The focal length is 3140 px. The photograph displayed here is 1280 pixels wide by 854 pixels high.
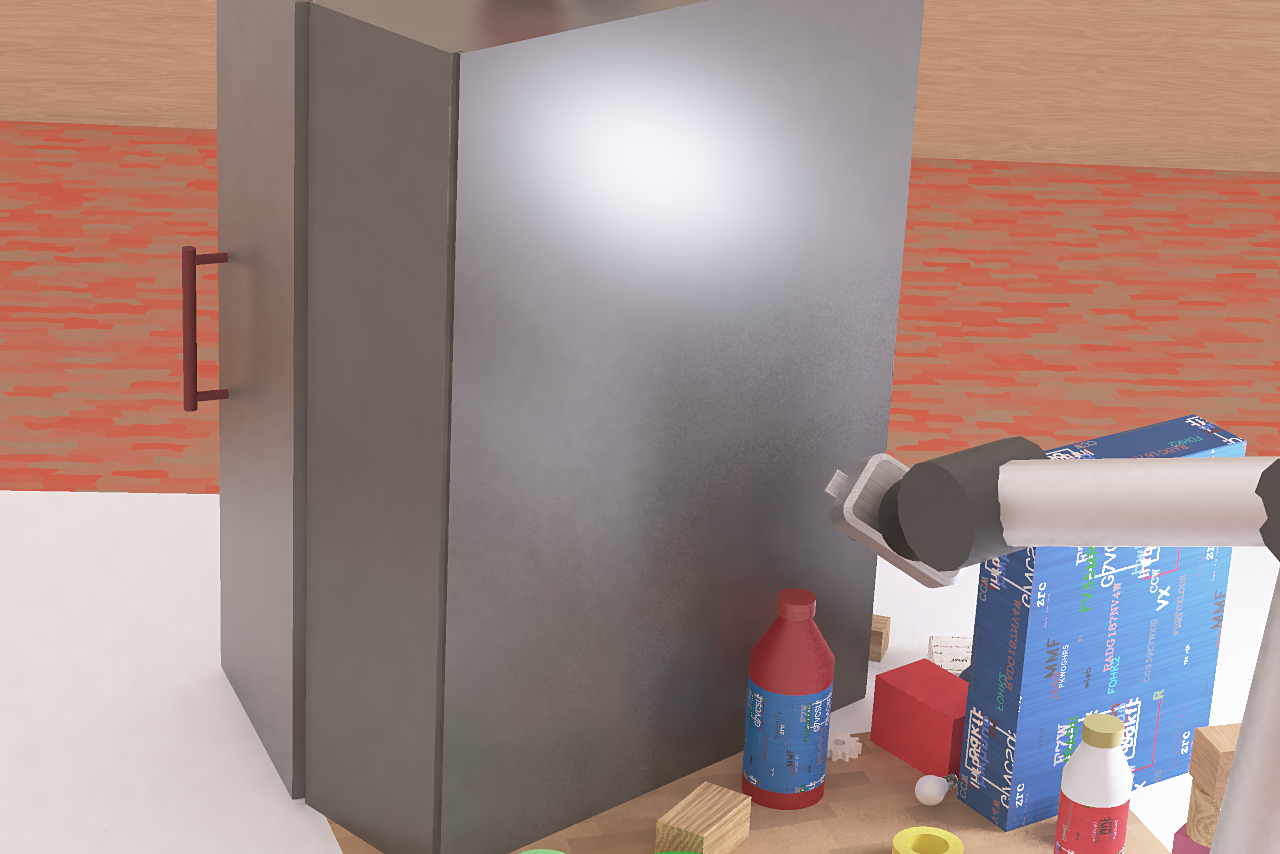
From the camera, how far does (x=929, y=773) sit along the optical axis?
8.217ft

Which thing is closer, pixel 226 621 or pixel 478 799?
pixel 478 799

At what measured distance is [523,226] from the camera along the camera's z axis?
2167 mm

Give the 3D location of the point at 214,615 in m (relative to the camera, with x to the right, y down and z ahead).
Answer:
(-0.367, 0.163, 2.709)

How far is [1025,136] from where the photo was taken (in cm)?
597.7

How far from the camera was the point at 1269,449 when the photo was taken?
15.630 ft

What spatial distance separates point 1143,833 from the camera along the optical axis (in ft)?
8.006

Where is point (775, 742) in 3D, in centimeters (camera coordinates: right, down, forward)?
(10.5, 24.4, 242.6)

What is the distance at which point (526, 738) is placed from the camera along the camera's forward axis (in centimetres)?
234.1

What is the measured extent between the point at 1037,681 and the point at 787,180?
0.426 meters

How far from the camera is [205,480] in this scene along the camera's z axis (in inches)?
176.38

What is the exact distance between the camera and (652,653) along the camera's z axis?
2412 mm

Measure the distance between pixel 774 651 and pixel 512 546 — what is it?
0.258m

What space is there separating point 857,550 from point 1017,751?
23.7 centimetres

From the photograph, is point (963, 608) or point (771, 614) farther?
point (963, 608)

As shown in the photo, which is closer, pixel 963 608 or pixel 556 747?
pixel 556 747

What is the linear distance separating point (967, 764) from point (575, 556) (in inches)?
14.77

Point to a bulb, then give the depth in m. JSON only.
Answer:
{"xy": [934, 788], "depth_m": 2.451}
